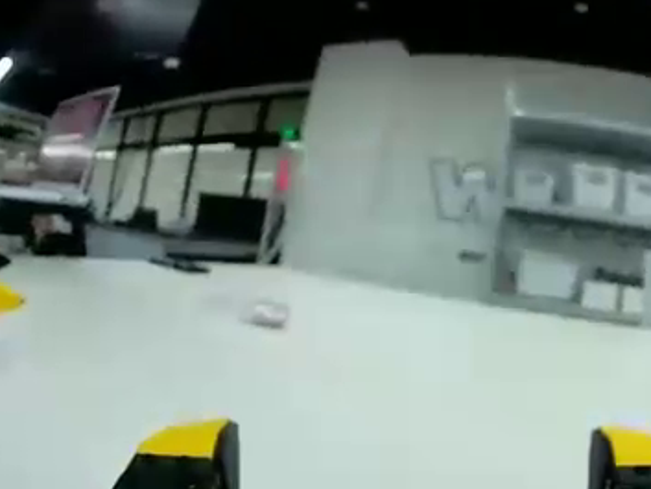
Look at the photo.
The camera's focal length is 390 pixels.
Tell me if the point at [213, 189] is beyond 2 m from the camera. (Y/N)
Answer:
Y
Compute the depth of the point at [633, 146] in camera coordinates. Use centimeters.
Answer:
194.4
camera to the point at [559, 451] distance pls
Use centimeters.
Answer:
21.8
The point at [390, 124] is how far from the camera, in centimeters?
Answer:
301.4
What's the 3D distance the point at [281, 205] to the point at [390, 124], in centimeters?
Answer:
109.0
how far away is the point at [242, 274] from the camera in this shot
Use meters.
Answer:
1.063
